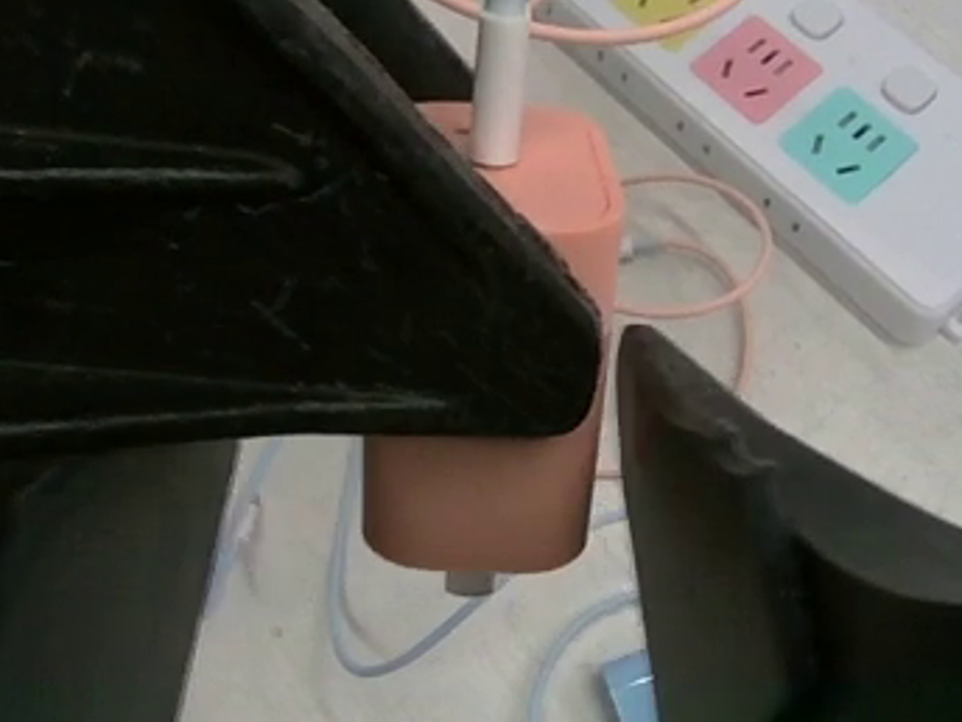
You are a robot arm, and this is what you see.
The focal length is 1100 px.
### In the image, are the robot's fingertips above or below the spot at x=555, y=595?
above

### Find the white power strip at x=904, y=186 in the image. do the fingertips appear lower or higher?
lower

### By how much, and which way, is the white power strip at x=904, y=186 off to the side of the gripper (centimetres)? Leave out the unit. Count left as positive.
-14.7

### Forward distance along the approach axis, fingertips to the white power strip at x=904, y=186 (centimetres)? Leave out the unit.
15.8

